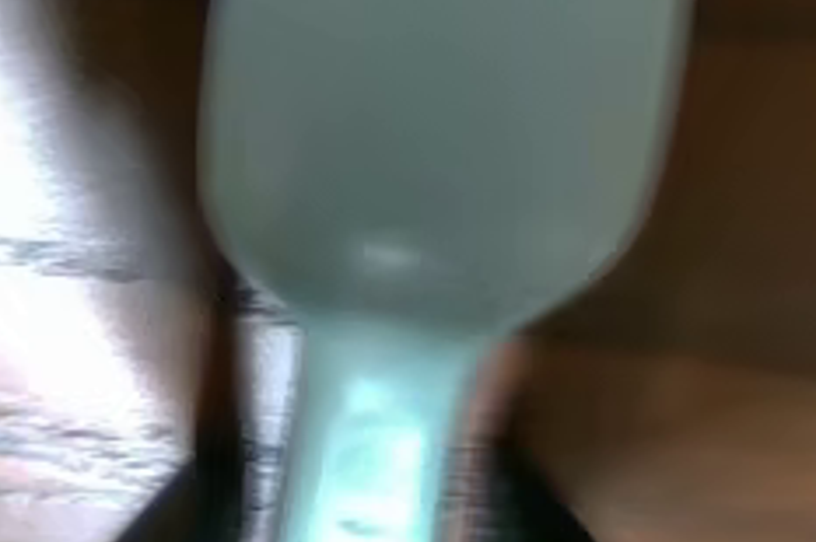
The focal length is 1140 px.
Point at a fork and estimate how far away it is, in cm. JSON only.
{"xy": [439, 85], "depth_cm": 6.2}
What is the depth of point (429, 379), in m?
0.078
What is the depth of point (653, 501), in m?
0.097
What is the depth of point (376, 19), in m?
0.060
